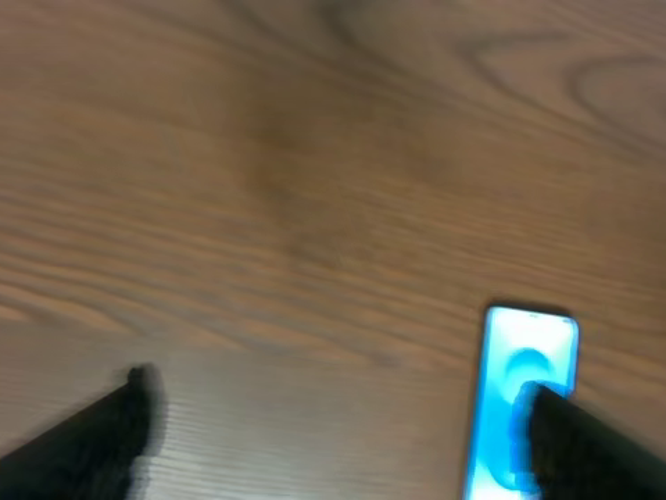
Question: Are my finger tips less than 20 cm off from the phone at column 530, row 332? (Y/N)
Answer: N

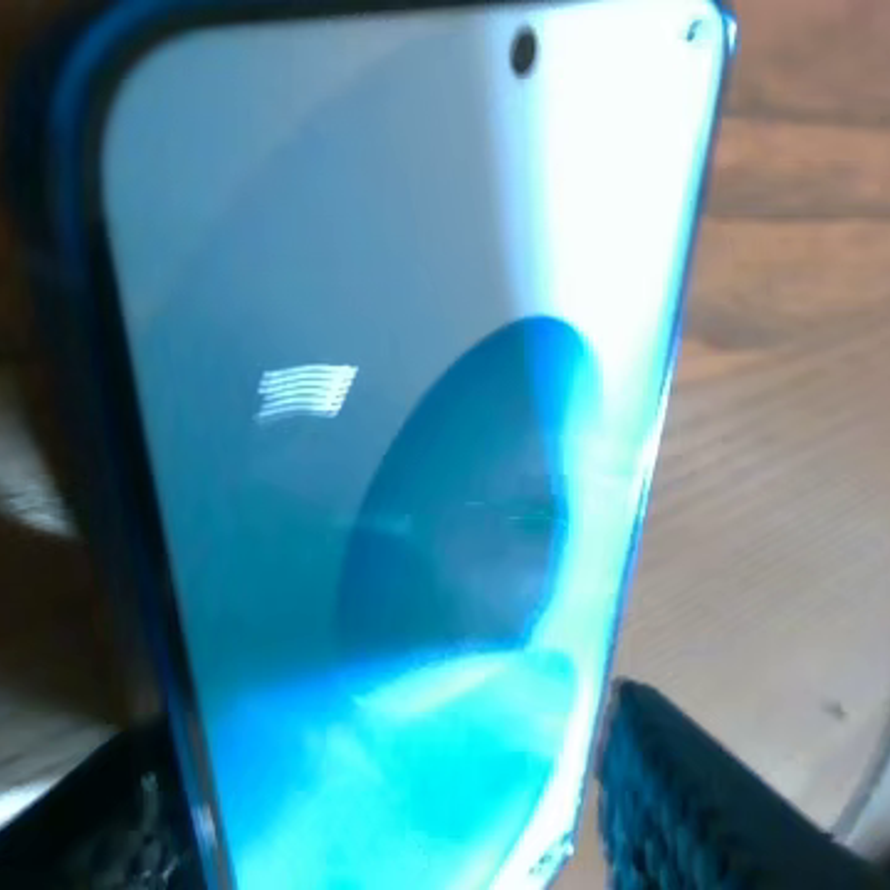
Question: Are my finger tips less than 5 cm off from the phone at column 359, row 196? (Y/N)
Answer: N

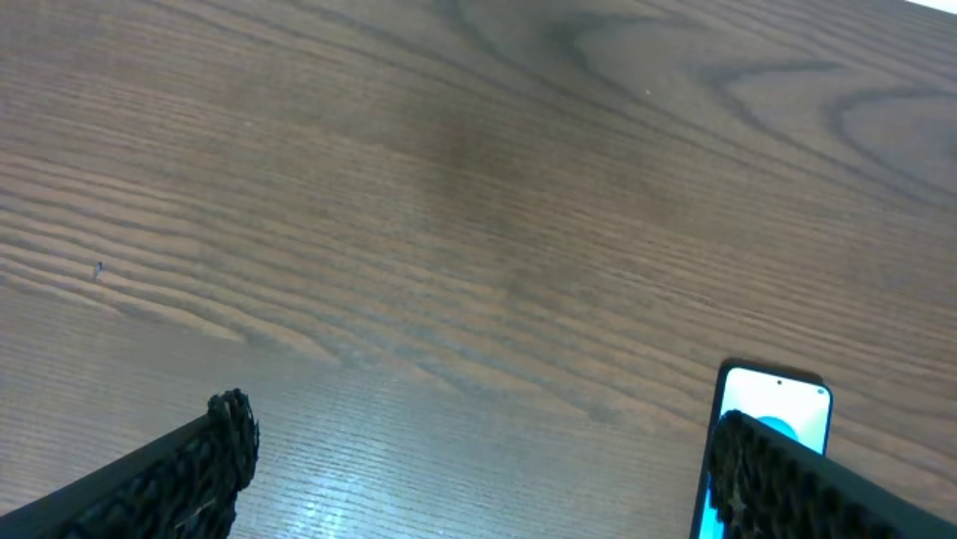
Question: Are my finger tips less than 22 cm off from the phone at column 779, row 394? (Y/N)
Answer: N

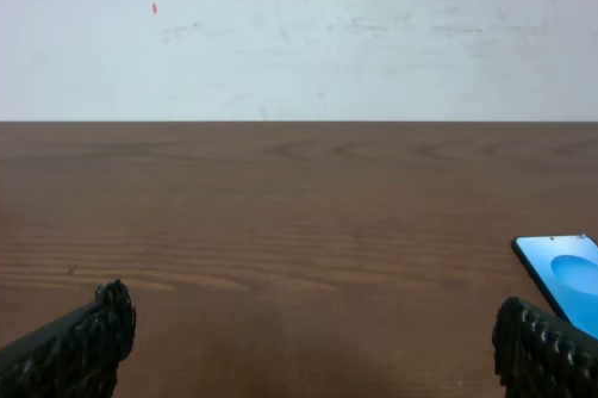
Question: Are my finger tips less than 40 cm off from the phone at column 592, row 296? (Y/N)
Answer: Y

